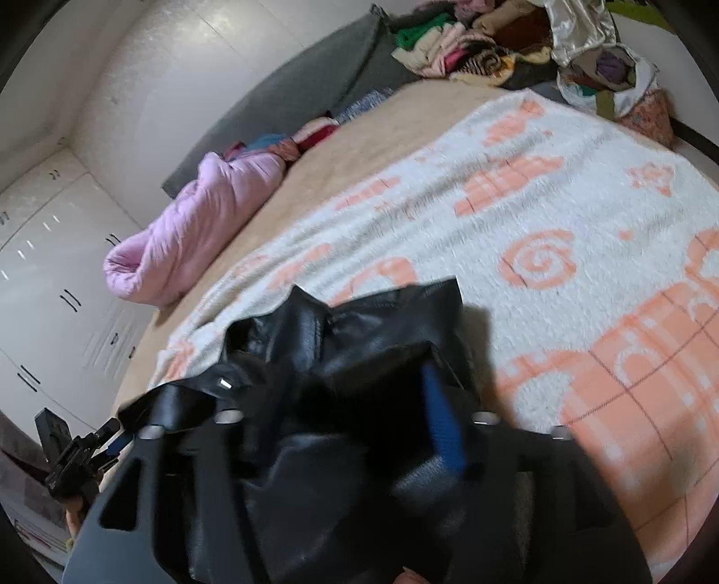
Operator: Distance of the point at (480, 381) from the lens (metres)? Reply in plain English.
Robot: Somewhere near 0.160m.
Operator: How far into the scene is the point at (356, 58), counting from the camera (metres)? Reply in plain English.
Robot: 1.269m.
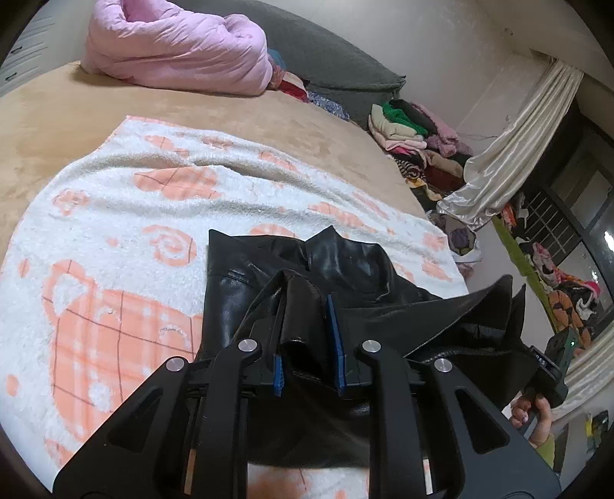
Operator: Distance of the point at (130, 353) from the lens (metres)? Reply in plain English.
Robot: Somewhere near 0.151m.
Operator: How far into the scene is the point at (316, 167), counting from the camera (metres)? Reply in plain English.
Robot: 0.628m.
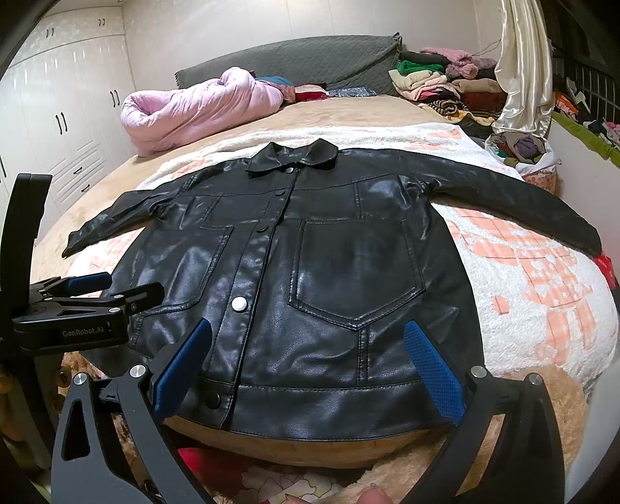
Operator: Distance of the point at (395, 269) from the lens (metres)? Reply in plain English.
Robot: Somewhere near 0.230m.
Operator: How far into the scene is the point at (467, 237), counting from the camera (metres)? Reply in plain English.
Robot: 0.248m.
